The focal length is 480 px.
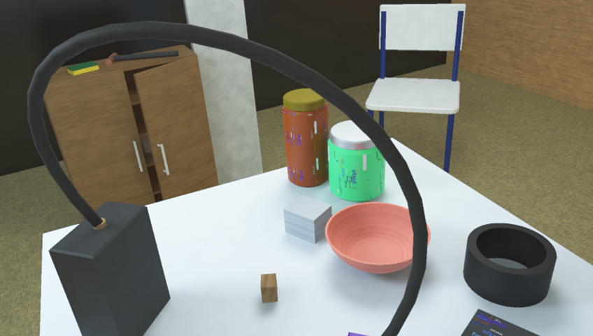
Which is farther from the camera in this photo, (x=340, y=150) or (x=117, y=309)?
(x=340, y=150)

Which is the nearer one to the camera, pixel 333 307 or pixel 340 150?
pixel 333 307

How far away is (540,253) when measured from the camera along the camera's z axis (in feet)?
1.86

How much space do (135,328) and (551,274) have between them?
464 millimetres

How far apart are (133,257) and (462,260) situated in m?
0.40

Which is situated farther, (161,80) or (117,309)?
(161,80)

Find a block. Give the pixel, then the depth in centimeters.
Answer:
(307, 218), 65.4 centimeters

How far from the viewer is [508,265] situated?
0.60 metres

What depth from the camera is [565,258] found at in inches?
23.93

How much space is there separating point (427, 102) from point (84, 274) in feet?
6.79

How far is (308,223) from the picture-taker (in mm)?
657

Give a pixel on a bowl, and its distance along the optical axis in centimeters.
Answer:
(373, 236), 66.5 centimeters

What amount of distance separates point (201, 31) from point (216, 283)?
39.2 centimetres

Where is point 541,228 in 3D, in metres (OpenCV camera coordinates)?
(1.093, 0.270, 2.143)

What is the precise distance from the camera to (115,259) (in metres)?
0.48

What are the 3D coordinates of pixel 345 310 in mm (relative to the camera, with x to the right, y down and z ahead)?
(57, 164, 555)

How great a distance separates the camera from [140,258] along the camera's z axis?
521 millimetres

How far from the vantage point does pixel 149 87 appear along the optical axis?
1994 mm

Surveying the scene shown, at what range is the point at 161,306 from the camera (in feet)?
1.88
